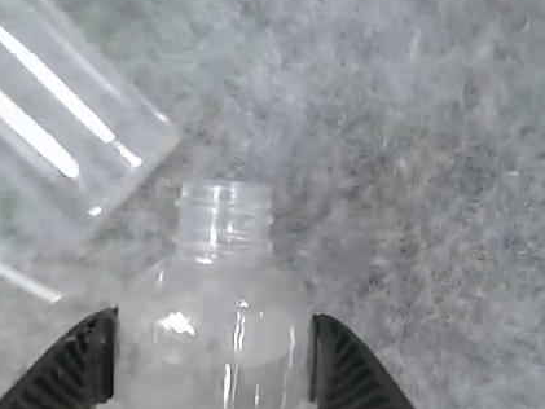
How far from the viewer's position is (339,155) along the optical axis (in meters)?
0.187

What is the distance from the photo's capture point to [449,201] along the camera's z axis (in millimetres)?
196

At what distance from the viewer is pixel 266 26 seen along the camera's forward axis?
0.175 m

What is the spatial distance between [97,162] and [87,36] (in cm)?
3.6

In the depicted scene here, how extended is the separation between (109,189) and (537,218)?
0.139 metres

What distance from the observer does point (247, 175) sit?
18.2 centimetres

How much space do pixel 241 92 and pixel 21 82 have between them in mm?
64

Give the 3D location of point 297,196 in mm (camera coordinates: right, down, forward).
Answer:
(8, -3, 186)

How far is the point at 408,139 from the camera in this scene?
19.0 centimetres

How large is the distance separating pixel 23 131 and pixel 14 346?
68mm

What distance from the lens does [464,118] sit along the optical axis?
0.192m

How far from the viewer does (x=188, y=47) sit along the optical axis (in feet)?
0.565

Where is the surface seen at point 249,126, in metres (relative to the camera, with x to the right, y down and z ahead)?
(-0.007, -0.024, 0.180)

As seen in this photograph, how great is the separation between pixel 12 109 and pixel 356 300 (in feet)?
0.405

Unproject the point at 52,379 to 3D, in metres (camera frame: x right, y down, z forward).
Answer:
(-0.040, 0.032, 0.103)

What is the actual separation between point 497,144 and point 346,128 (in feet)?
0.162

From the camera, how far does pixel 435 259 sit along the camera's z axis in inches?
7.83

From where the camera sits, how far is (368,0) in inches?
7.07
